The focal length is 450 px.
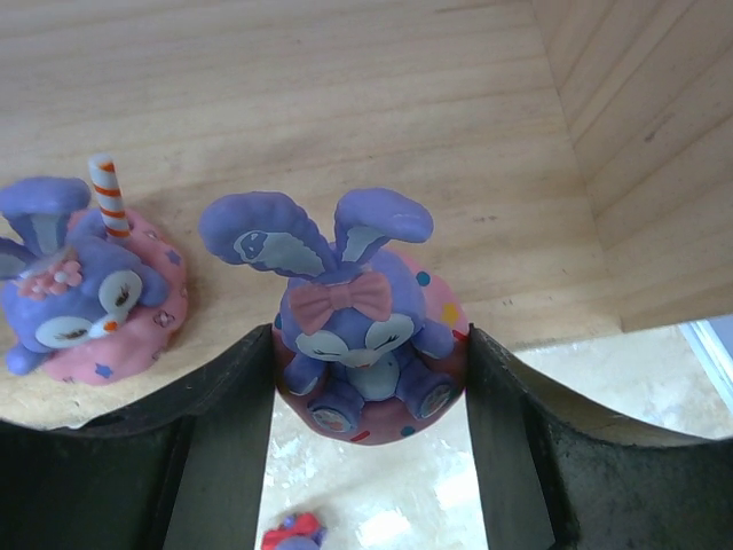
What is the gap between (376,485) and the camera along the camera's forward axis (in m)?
0.35

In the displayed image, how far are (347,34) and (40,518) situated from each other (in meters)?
0.19

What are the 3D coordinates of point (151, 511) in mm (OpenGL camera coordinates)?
(-32, -33, -63)

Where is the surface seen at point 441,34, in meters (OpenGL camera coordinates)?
(0.028, 0.104, -0.187)

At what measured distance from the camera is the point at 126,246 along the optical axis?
0.14m

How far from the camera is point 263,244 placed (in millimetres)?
89

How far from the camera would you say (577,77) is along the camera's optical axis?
16.6cm

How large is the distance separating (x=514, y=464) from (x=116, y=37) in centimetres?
22.1

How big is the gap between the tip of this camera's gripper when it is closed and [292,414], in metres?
0.24

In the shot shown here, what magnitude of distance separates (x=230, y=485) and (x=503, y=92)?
170mm

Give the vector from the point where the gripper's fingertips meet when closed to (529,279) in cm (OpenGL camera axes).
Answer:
(5.9, 1.9, -1.8)

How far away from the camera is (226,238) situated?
0.275ft

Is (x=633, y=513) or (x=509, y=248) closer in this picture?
(x=633, y=513)

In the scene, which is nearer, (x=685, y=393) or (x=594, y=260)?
(x=594, y=260)

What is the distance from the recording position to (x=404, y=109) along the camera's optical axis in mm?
181

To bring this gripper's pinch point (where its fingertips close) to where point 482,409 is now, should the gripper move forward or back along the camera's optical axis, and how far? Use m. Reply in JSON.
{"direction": "back", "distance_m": 0.029}

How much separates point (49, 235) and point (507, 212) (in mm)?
145

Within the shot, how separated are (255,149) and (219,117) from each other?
21mm

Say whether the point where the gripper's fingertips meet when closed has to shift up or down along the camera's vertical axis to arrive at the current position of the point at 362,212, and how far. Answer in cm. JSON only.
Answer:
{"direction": "up", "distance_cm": 3.2}

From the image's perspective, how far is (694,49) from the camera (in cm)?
11.2

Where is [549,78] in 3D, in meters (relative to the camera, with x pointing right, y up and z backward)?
(0.071, 0.083, -0.183)

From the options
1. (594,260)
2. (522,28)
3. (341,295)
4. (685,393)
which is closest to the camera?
(341,295)

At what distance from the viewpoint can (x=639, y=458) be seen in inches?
1.96

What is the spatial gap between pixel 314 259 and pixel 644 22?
118 millimetres

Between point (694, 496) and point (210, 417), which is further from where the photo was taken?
point (210, 417)

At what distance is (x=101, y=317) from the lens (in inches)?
4.88

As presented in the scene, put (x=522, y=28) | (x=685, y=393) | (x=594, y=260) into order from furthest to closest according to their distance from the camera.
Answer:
(x=685, y=393), (x=522, y=28), (x=594, y=260)
